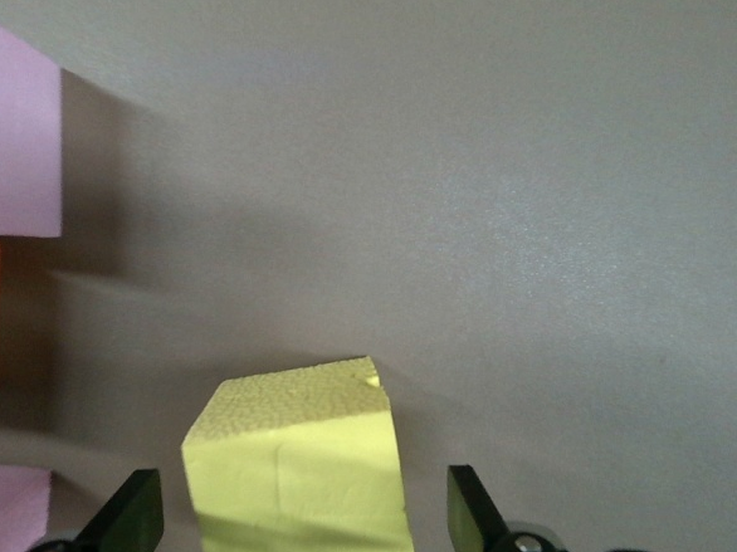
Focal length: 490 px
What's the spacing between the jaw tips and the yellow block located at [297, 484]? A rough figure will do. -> 29 millimeters.
